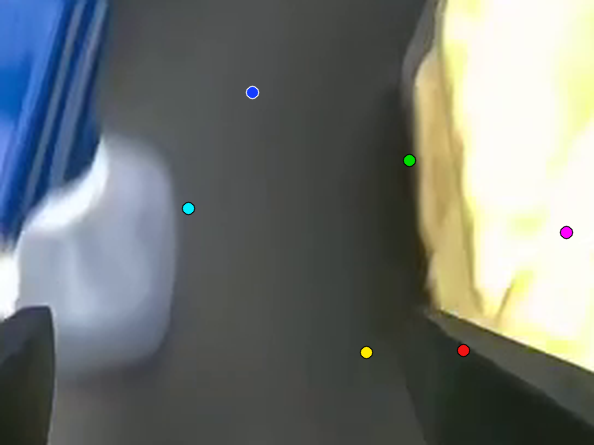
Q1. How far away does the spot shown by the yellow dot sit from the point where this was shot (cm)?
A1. approximately 42.5 cm

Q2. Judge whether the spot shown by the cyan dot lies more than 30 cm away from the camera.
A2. yes

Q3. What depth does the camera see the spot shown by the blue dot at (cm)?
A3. approximately 45.4 cm

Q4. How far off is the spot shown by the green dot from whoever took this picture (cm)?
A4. approximately 46.2 cm

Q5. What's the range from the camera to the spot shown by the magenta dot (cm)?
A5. approximately 34.8 cm

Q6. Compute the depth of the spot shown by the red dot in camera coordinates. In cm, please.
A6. approximately 9.3 cm

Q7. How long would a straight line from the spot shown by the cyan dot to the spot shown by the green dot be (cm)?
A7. approximately 14.2 cm

